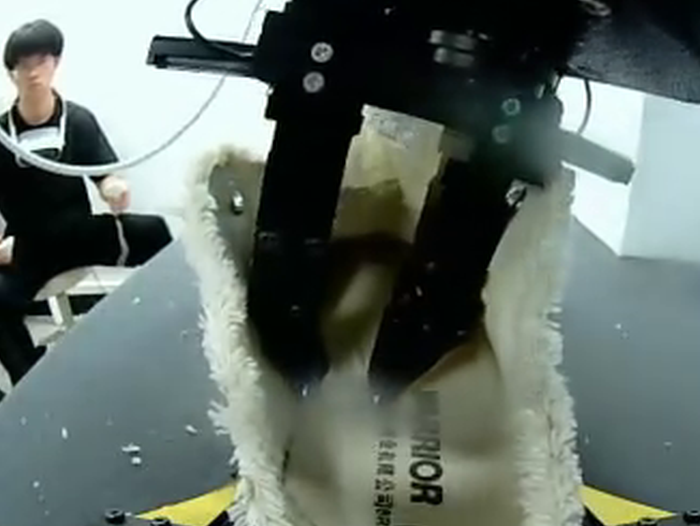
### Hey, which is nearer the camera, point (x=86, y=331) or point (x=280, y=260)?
Point (x=280, y=260)

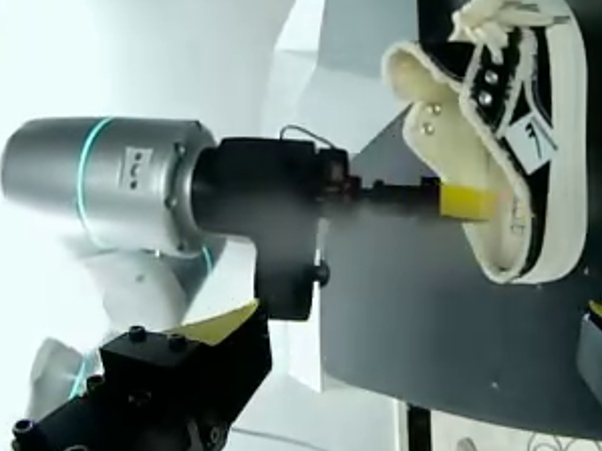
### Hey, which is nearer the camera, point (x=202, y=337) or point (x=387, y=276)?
Point (x=202, y=337)

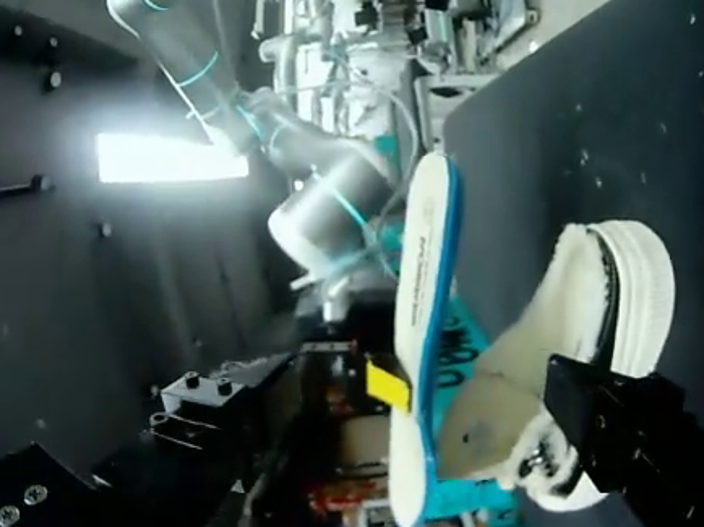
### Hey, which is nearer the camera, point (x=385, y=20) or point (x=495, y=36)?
Point (x=495, y=36)

